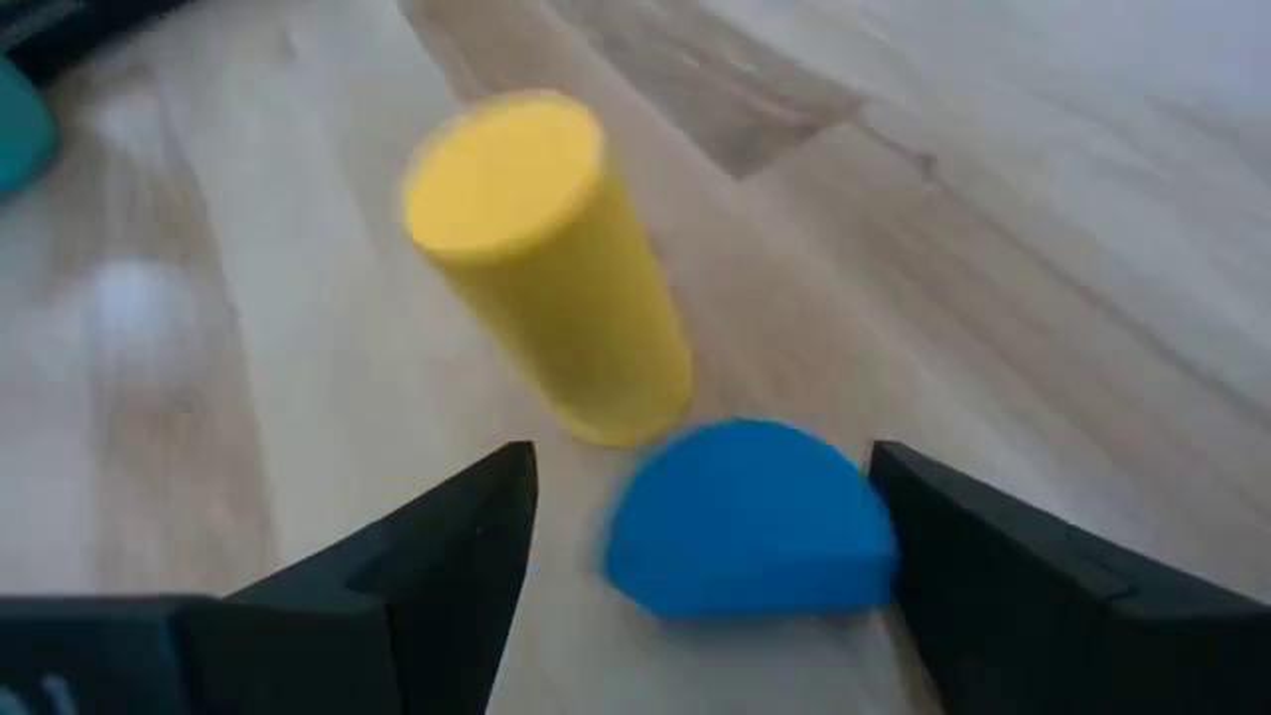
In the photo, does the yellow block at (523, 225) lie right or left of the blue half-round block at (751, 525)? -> Left.
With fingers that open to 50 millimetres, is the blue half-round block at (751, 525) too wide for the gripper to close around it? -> No.
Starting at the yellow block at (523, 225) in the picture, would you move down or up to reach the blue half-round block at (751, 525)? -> Down.
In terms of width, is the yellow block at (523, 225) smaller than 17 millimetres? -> No.
